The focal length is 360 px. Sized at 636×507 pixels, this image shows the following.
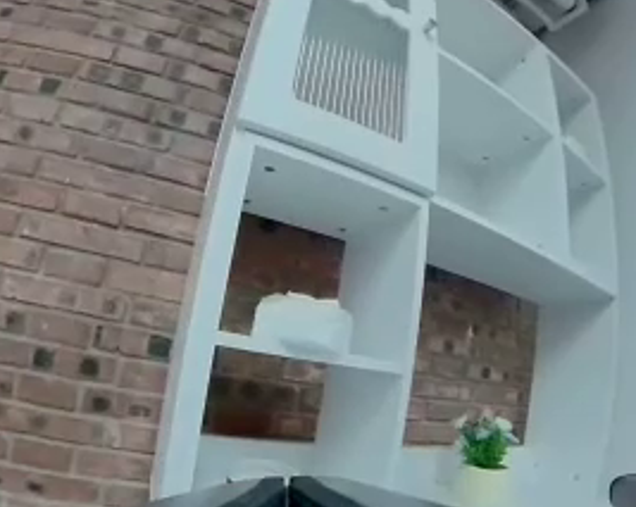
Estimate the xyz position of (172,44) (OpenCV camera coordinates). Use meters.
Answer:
(-0.313, -0.480, 0.728)

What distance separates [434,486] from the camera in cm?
66.2

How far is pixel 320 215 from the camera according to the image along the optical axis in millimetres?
607

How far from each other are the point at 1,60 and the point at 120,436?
0.803 meters

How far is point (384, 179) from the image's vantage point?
0.502m

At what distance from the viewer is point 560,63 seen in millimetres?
888

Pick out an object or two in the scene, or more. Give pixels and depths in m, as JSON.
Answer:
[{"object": "tissue pack", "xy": [301, 324], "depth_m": 0.407}]

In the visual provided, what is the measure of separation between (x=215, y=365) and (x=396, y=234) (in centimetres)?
40.3

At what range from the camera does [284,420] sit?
0.674m

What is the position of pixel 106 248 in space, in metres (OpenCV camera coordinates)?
(-0.383, -0.017, 0.592)

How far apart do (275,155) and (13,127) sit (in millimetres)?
552

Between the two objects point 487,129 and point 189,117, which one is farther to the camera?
point 487,129

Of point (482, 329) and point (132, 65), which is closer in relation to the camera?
point (132, 65)

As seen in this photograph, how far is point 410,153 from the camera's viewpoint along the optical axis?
512 mm

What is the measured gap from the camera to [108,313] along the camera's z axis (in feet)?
1.877

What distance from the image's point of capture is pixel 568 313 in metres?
0.900

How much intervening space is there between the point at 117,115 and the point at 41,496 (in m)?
0.746

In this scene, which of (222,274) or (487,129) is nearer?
(222,274)
